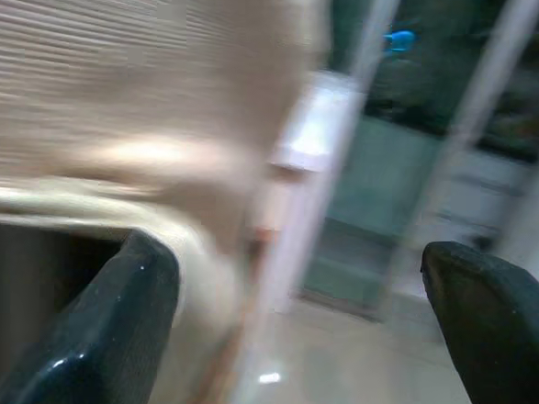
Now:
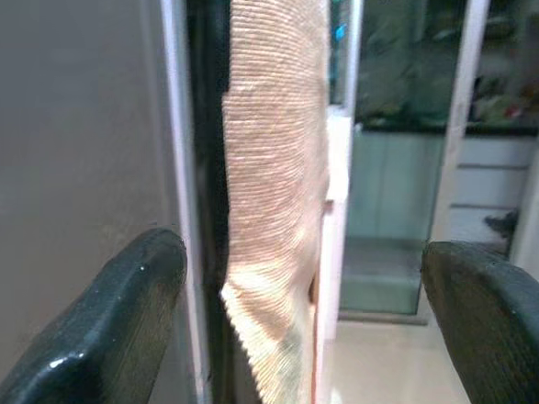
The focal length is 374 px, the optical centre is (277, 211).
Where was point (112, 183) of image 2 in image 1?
out of view
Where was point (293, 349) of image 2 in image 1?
hidden
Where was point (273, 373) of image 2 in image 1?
hidden
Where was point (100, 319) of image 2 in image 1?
on the gripper
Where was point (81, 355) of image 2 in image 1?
on the gripper
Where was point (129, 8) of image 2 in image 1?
out of view
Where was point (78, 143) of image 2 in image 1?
out of view
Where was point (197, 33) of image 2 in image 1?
out of view
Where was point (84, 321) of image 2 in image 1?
on the gripper
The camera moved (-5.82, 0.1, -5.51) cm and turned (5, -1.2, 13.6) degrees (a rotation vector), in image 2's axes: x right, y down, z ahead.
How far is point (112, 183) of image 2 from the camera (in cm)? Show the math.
In image 1: out of view, so can't triangulate
Estimated depth ≈ 14.3 cm
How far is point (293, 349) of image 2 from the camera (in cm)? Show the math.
In image 1: hidden, so can't triangulate
Estimated depth ≈ 17.0 cm
